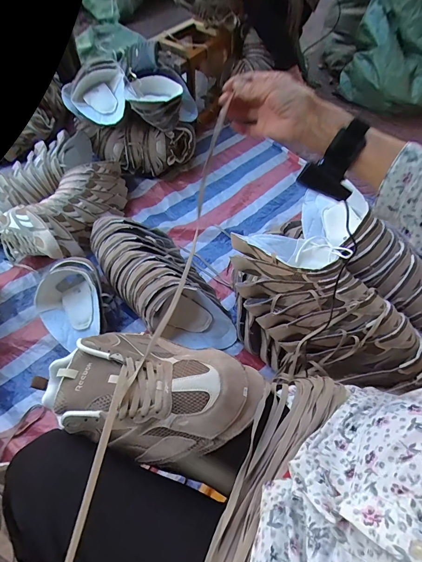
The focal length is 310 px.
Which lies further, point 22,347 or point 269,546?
point 22,347

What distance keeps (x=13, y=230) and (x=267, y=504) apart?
3.268ft

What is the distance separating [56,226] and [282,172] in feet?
3.166

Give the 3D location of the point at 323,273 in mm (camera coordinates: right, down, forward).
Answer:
(234, -16, 648)

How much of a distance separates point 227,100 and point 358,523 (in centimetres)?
49.7

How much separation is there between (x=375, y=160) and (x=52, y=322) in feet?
2.841

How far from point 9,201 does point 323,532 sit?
1.184m

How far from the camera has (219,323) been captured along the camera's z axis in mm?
894

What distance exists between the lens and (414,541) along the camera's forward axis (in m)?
0.186

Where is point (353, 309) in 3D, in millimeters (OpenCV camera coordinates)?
(288, 57, 626)

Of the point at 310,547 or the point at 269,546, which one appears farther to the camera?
the point at 269,546

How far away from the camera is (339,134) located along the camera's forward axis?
38.7cm

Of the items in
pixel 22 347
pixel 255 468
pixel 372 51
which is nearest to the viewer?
pixel 255 468

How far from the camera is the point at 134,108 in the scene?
107.0 centimetres

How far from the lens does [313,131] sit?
15.53 inches

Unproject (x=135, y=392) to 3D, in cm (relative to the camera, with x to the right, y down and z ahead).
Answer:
(-9.1, 13.4, 37.3)

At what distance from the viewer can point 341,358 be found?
0.645 meters

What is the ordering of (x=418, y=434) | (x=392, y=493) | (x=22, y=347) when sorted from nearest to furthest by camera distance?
(x=392, y=493), (x=418, y=434), (x=22, y=347)

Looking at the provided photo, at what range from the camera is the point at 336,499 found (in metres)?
0.253

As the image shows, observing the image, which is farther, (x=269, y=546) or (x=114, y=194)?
(x=114, y=194)

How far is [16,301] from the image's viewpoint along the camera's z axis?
976 millimetres

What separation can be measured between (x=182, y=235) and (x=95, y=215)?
303 mm

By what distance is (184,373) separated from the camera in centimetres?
38.1
